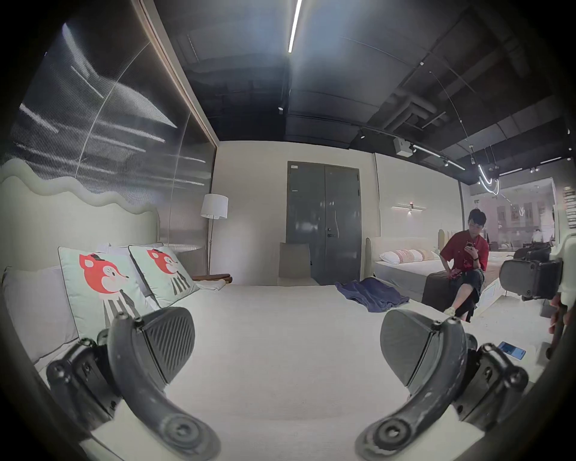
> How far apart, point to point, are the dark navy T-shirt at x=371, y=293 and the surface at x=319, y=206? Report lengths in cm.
220.8 centimeters
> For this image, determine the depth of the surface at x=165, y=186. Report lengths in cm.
147.9 centimeters
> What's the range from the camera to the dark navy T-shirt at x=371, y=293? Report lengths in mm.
1016 millimeters
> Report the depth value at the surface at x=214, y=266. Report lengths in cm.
273.0 centimeters
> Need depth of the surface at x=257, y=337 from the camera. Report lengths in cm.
56.9 centimeters
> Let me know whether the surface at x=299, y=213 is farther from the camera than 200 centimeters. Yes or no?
yes
